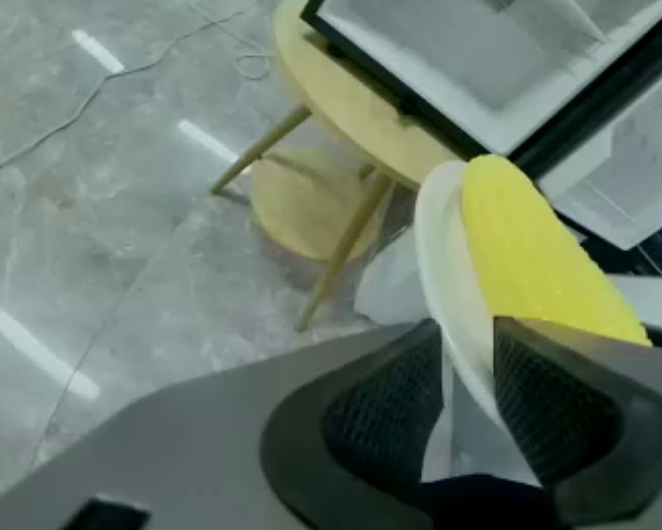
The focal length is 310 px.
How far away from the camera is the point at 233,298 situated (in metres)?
0.971

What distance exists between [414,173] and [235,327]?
0.728 m

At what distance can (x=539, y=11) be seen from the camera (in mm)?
354

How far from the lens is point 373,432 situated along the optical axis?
0.089 m

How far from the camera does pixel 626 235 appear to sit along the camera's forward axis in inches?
18.48

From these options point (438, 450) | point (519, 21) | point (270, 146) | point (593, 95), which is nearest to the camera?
point (593, 95)

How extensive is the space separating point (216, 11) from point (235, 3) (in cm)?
19.8

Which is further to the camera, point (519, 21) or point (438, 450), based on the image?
point (438, 450)

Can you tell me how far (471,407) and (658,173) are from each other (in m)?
0.689

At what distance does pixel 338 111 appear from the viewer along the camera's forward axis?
1.233ft

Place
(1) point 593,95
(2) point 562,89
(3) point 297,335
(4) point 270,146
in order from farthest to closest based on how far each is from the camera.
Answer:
(3) point 297,335 → (4) point 270,146 → (2) point 562,89 → (1) point 593,95

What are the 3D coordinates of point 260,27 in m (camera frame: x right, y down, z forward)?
(-0.516, -1.284, 1.535)

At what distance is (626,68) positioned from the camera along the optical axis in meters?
0.222

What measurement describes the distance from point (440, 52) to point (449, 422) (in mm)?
874

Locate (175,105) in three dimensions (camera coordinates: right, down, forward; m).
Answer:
(-0.621, -0.541, 1.112)

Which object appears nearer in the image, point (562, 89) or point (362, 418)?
point (362, 418)

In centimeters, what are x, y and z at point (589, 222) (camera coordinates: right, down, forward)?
(47.4, -5.3, 44.8)

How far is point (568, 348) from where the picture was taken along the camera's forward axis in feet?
0.233

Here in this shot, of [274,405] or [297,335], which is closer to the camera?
[274,405]

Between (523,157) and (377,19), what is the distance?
0.369 metres

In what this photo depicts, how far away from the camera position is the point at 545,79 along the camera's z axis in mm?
385

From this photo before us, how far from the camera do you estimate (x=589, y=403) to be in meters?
0.058

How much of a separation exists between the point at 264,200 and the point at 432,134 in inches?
18.97
